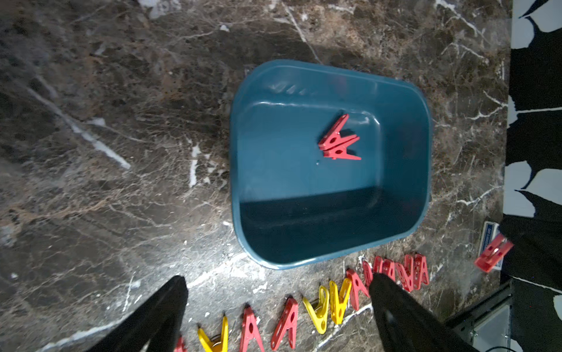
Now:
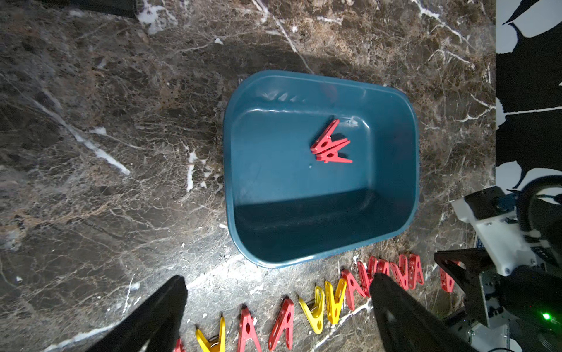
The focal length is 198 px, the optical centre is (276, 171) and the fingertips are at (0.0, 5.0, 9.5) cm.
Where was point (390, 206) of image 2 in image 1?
[399, 205]
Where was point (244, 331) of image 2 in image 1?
[247, 331]
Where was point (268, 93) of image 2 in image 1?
[276, 85]
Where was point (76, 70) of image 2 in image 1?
[72, 56]
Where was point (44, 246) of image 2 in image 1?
[40, 242]
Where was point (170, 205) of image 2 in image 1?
[172, 201]
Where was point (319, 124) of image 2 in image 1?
[328, 119]
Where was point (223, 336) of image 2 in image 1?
[225, 335]
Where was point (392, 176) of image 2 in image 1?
[401, 174]
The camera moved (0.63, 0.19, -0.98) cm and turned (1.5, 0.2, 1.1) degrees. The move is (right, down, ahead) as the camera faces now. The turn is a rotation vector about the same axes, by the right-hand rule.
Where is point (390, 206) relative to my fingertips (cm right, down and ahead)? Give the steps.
In image 1: (399, 205)
Lens distortion: small
With the camera's turn undone = (399, 205) rotated by (-1.5, -0.2, -1.1) degrees = (399, 208)
Parallax in x = 399 - 390 = 9 px, too small to triangulate
Estimated depth ≈ 27.7 cm
Right of the camera ≈ 16.2 cm
Down from the camera ≈ 4.6 cm
Offset = (right, down, depth) - fingertips = (16.2, 4.6, 27.7) - (0.0, 5.0, 9.5) = (16.2, -0.4, 18.2) cm
Would closing now pinch that exact spot? no
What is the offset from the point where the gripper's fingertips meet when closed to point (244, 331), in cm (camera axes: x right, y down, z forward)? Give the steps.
In image 1: (247, 331)
Lens distortion: small
With the camera's turn undone = (247, 331) rotated by (-1.5, -0.2, -1.1) degrees = (249, 340)
Parallax in y = 340 - 331 = 9 px, too small to triangulate
Estimated depth ≈ 22.2 cm
Right of the camera ≈ -3.6 cm
Down from the camera ≈ 16.9 cm
Offset = (right, down, depth) - fingertips = (-3.6, 16.9, 22.2) - (0.0, 5.0, 9.5) = (-3.6, 11.9, 12.7) cm
Would closing now pinch that exact spot? no
